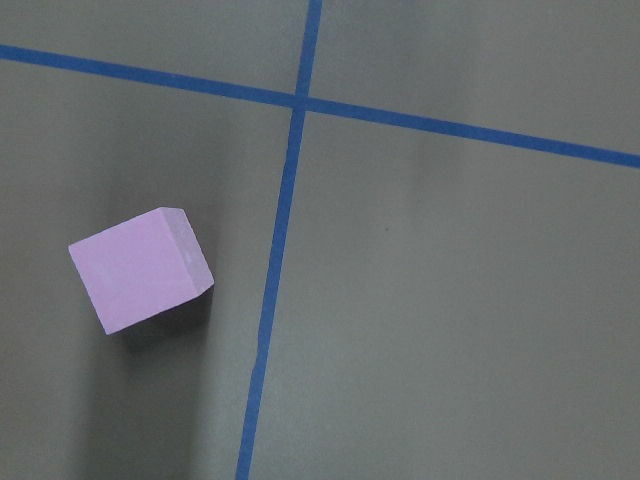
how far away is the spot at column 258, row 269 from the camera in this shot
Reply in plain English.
It's about 14.0 inches away.

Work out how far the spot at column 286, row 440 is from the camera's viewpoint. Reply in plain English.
14.3 inches from the camera.

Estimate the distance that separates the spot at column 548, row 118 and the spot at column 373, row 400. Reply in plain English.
Roughly 10.3 inches in a straight line.

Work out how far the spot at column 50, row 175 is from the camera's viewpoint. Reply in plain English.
Looks like 13.4 inches.

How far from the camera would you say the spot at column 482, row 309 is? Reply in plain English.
It's 14.5 inches away.

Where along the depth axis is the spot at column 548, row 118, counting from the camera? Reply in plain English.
About 14.3 inches from the camera.

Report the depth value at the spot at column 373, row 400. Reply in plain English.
14.4 inches or so.

